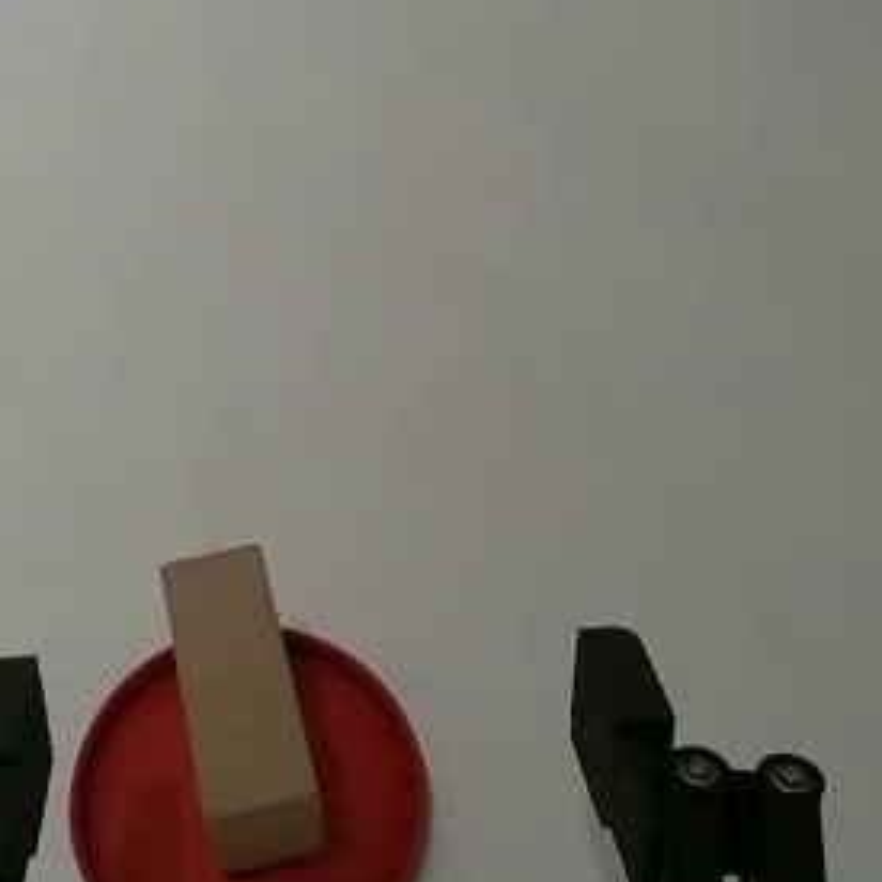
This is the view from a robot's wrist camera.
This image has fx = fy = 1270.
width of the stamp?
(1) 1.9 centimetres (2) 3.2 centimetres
(1)
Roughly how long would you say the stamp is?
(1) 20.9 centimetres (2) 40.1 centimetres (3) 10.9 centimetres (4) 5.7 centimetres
(4)
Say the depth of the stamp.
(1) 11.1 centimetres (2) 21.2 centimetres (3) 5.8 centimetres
(2)
